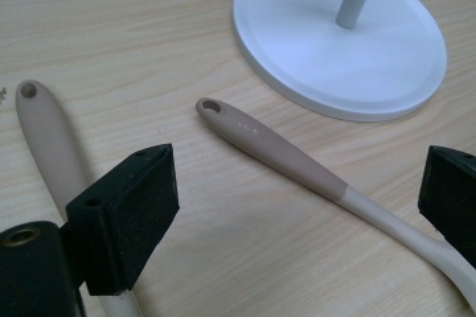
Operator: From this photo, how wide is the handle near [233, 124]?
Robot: My estimate is 0.8 inches.
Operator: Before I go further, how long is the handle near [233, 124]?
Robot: 4.6 inches.
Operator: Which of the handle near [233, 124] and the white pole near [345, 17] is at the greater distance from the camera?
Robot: The white pole is farther.
